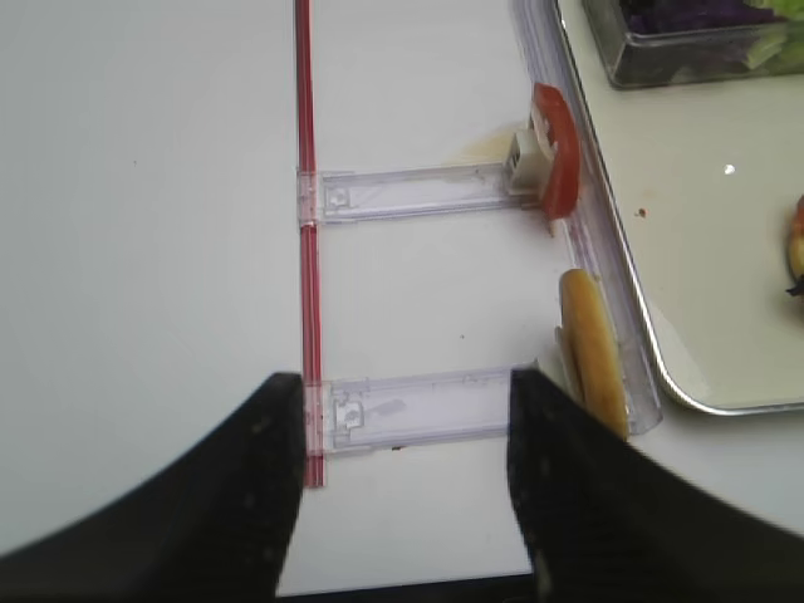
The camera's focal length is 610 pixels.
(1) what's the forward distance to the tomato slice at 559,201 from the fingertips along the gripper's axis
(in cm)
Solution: Around 23.8 cm
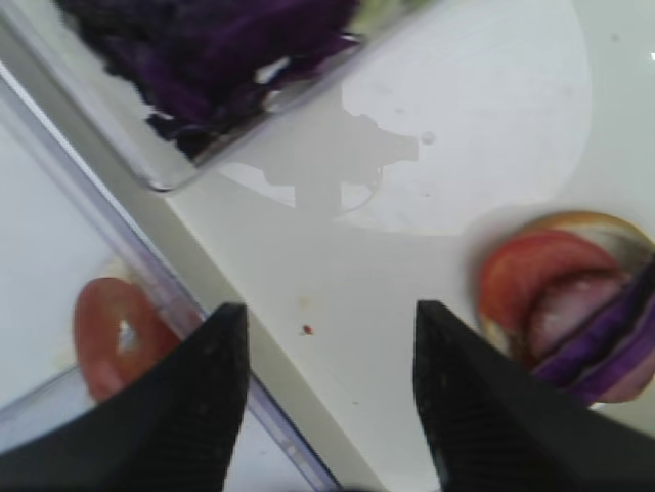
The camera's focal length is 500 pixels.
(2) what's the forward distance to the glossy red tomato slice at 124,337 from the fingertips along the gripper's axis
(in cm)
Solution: Around 7.4 cm
